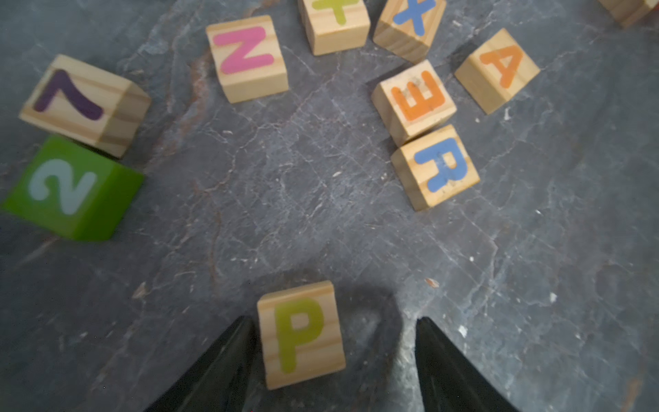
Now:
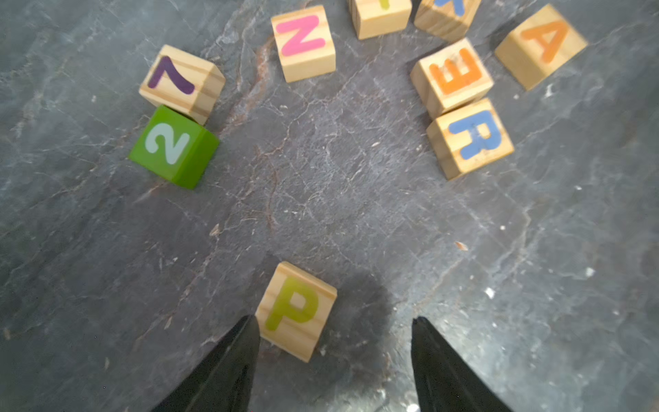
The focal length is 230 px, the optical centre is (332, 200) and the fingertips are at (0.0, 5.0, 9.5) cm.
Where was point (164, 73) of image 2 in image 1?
[58, 92]
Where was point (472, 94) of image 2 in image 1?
[435, 120]
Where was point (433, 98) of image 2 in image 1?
[397, 124]
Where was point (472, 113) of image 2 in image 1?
[437, 141]
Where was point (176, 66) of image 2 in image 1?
[76, 83]
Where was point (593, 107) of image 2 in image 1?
[546, 130]
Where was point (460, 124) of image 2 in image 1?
[425, 154]
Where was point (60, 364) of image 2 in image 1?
out of view
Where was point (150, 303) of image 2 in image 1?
[45, 401]
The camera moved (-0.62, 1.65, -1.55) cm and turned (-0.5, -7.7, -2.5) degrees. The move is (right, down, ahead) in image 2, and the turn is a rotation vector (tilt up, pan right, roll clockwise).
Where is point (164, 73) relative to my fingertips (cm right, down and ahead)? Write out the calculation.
Same point in image 1: (58, 92)
Lens distortion: small
Without the rotation = (58, 92) rotated by (0.5, 7.7, 2.5) degrees = (126, 94)
Disparity in x = 126 - 164 = -38 px
Pixels from centre = 126 - 332 = -206 px
Depth = (focal length * move right - pixels from centre * move ahead) / disparity = (230 * (-0.62) - (-206) * (-1.55)) / (-38) = (-142.6 - 319.3) / (-38) = -461.9 / (-38) = 12.2 cm
Right of the camera ~ -8.9 cm
Down from the camera ~ -6.3 cm
Offset = (right, down, depth) - fingertips = (-8.9, -6.3, 12.2) - (0.0, 5.0, 9.5) = (-8.9, -11.3, 2.7) cm
Between the fingers? no
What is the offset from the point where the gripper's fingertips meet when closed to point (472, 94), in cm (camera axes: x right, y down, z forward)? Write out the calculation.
Same point in image 1: (435, 120)
Lens distortion: small
Without the rotation = (435, 120) rotated by (0.5, 7.7, 2.5) degrees = (479, 117)
Disparity in y = 117 - 94 = 23 px
Pixels from centre = 117 - 200 = -83 px
Depth = (focal length * move down - pixels from centre * move ahead) / disparity = (230 * 1.65 - (-83) * (-1.55)) / 23 = (379.5 - 128.65) / 23 = 250.85 / 23 = 10.9 cm
Right of the camera ~ 6.6 cm
Down from the camera ~ -4.7 cm
Offset = (right, down, depth) - fingertips = (6.6, -4.7, 10.9) - (0.0, 5.0, 9.5) = (6.6, -9.7, 1.4) cm
Between the fingers? no
